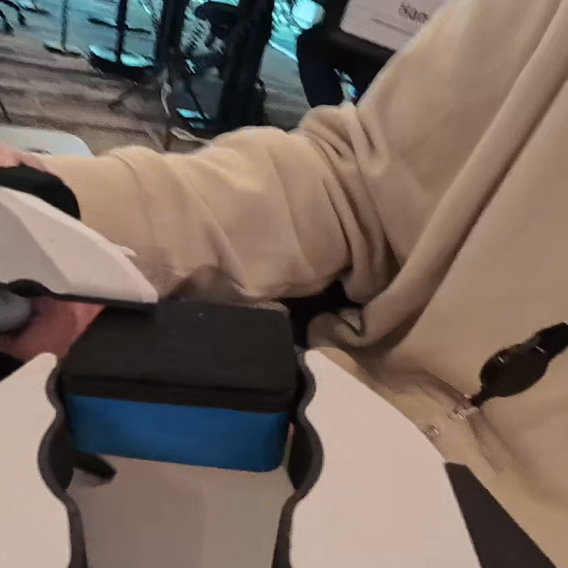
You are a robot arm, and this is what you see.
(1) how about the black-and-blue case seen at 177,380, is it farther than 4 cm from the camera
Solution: Yes
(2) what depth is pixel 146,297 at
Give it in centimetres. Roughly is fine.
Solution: 13 cm
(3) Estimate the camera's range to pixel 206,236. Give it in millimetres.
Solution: 366 mm
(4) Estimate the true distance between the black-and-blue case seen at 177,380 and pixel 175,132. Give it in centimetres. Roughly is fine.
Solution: 310 cm
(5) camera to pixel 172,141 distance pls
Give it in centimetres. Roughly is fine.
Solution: 290 cm
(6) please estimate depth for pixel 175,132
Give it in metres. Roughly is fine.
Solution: 3.04 m
